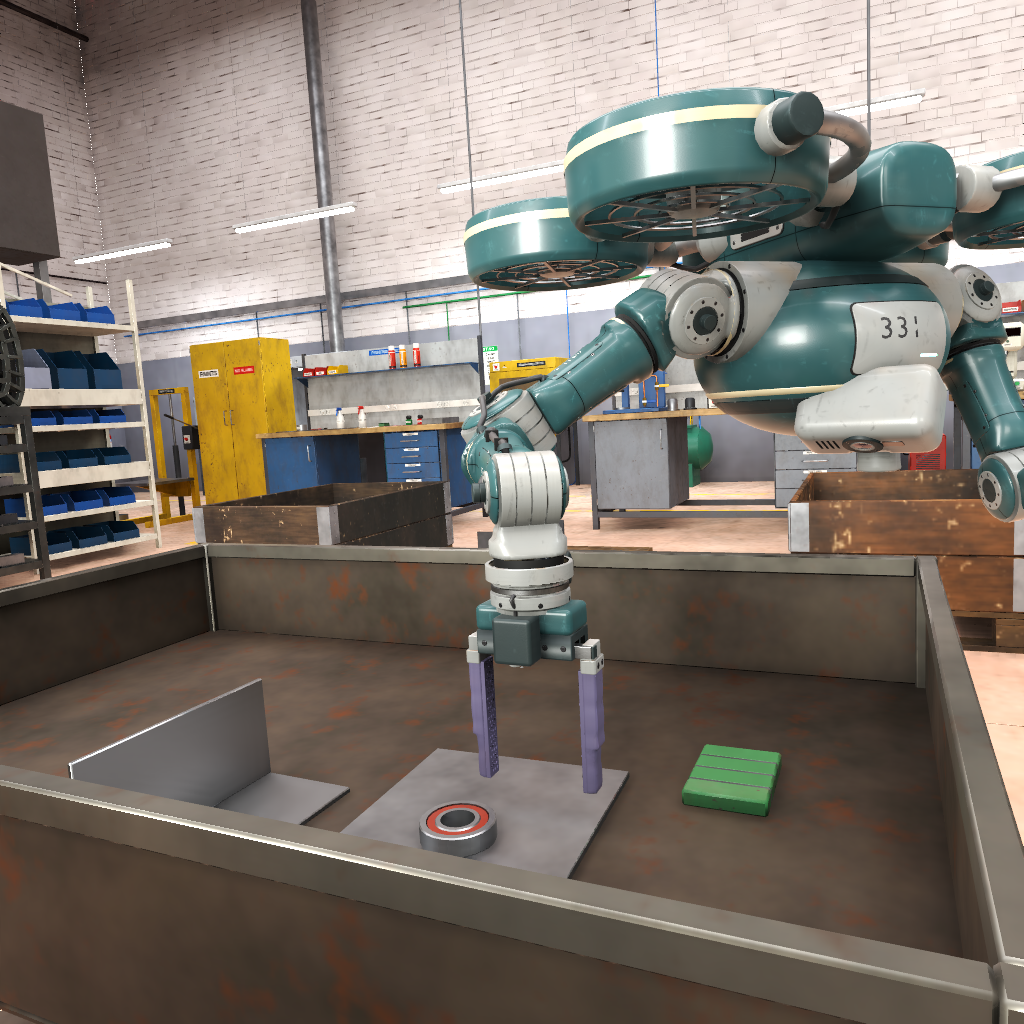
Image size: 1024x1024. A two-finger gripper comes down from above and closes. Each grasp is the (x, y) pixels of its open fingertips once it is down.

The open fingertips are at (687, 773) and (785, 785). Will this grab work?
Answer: Yes

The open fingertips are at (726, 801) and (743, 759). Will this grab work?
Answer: No

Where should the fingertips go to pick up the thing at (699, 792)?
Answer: [[683, 775], [787, 789]]

